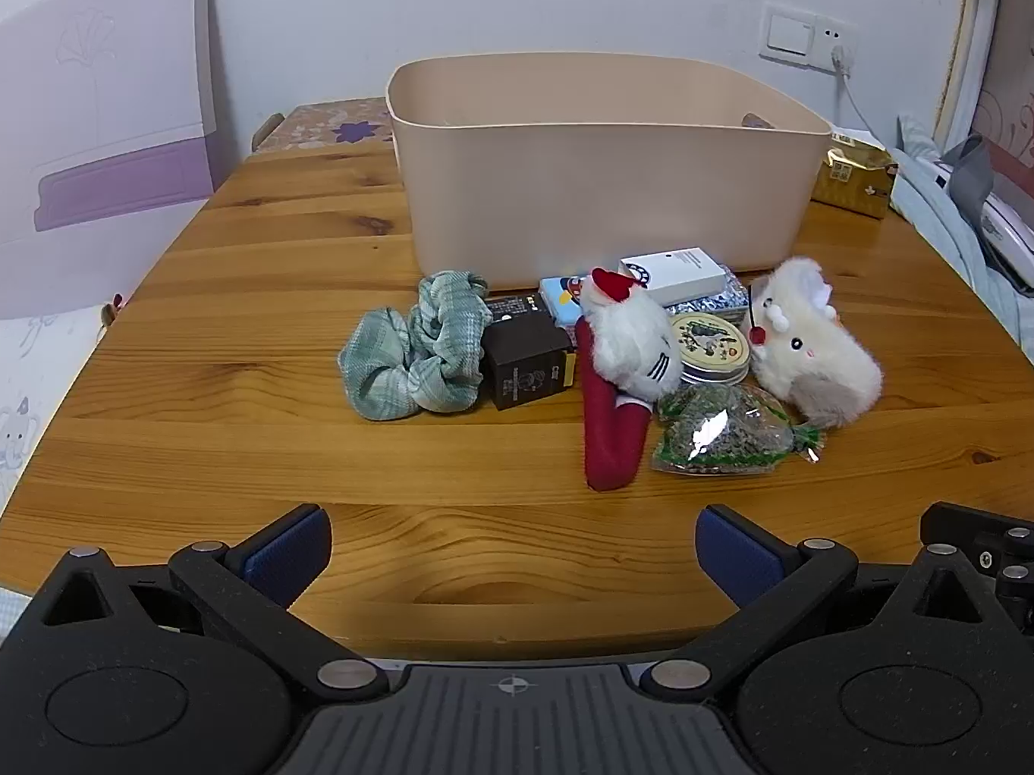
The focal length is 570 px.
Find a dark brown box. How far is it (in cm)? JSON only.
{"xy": [529, 368], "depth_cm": 27.8}
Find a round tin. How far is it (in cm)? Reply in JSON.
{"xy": [711, 349], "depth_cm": 29.4}
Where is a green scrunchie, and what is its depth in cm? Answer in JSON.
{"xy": [415, 356], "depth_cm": 28.2}
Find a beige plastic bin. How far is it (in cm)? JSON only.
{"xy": [608, 174], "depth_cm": 29.7}
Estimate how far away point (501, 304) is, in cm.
31.6
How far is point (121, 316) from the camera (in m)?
0.353
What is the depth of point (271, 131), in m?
0.649
